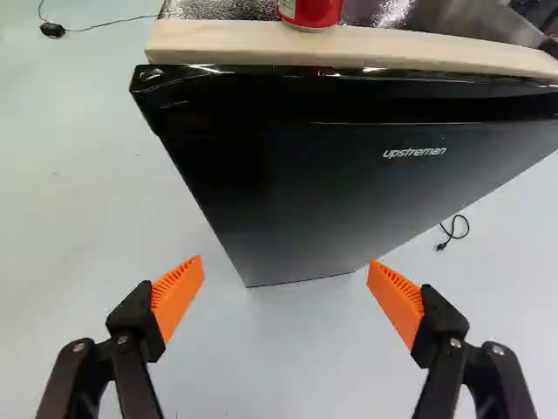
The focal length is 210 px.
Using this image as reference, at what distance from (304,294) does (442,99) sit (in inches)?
31.09

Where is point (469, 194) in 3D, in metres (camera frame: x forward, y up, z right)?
(0.351, 0.043, 0.306)

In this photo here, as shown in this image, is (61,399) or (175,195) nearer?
(61,399)

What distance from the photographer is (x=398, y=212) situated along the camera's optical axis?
0.376 metres

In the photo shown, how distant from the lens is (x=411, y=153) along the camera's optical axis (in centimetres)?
23.4

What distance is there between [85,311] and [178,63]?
95.3cm

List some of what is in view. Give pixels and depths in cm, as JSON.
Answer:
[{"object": "fridge door", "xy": [288, 175], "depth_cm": 24.4}, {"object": "pale wooden strip", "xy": [350, 46], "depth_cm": 17.3}]

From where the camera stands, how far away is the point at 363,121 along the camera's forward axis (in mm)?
191

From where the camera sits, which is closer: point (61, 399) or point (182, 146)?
point (61, 399)

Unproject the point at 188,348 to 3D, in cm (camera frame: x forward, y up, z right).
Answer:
(70.9, -43.9, -33.9)

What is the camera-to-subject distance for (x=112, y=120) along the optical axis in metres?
1.147

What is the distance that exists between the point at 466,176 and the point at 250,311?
2.451ft

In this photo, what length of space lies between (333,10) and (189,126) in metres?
0.152

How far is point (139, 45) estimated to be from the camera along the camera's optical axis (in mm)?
1507

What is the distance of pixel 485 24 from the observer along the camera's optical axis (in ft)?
0.779

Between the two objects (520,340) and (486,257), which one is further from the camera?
(486,257)

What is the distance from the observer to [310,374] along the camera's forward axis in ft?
2.446

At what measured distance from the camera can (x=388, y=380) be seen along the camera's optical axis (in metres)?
0.765
